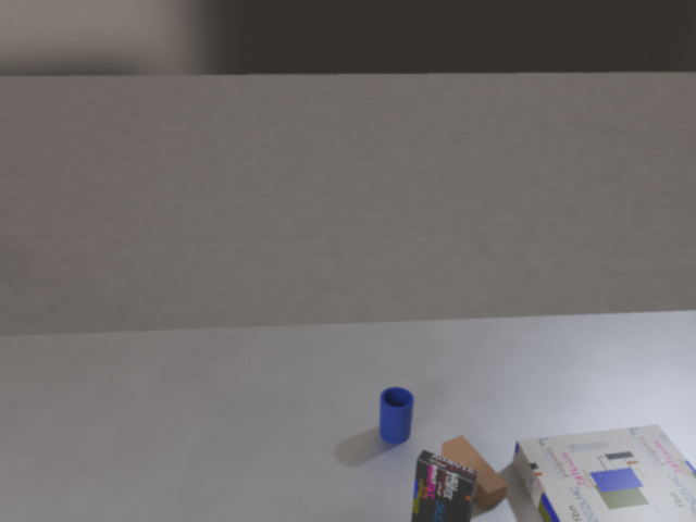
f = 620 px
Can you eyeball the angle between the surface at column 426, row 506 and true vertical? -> Around 0 deg
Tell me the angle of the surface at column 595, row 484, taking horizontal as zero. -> Around 0 deg
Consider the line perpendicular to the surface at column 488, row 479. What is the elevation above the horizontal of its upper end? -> Around 90 deg
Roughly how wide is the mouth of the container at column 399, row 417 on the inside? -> Around 0.025 m
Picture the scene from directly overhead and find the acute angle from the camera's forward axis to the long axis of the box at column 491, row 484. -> Around 27 deg
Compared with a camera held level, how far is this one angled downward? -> Around 29 deg
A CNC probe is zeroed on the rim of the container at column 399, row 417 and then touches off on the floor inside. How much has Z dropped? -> Around 0.036 m
